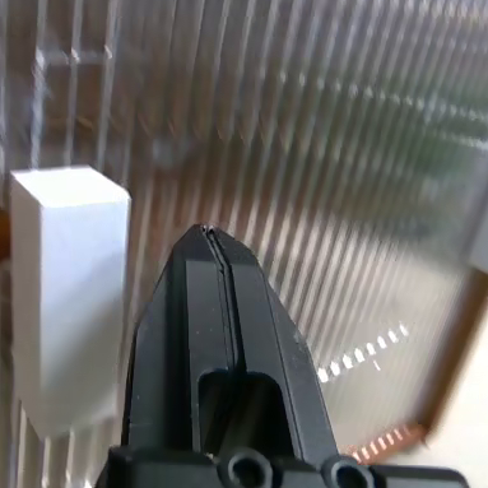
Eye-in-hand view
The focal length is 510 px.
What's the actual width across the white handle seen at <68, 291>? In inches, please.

0.8 in

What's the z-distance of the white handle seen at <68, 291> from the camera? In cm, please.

8.7 cm

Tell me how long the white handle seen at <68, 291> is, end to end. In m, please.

0.050 m

